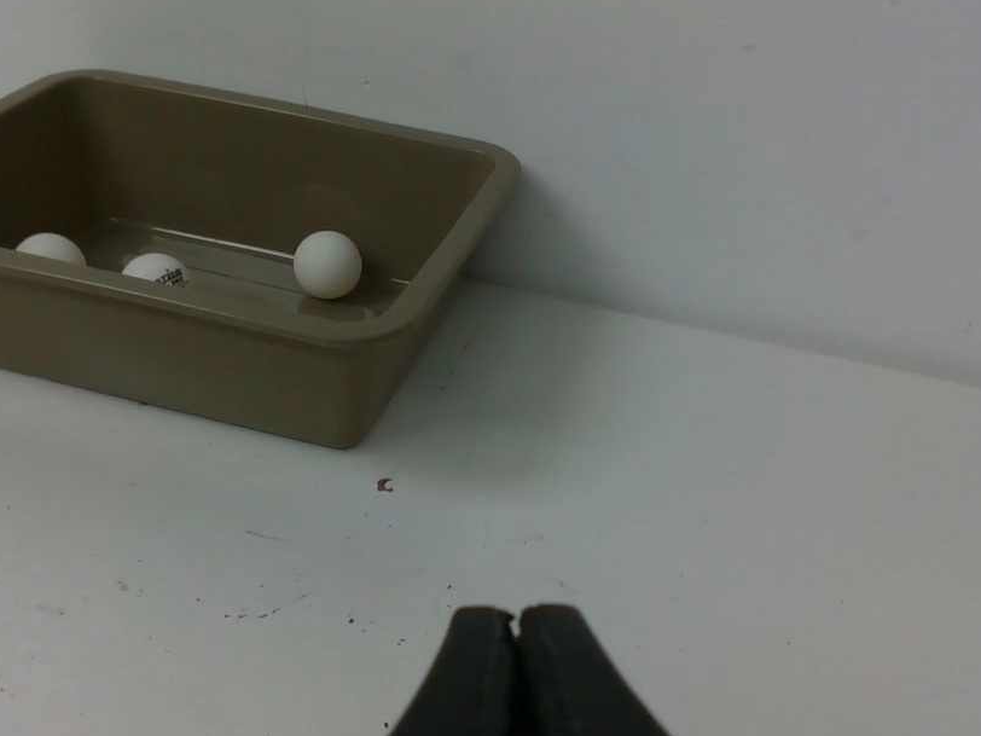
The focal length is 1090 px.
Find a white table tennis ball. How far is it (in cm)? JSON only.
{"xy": [325, 253], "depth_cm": 63.8}
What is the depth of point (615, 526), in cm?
51.4
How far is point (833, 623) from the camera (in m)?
0.475
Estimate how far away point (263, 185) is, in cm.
67.9
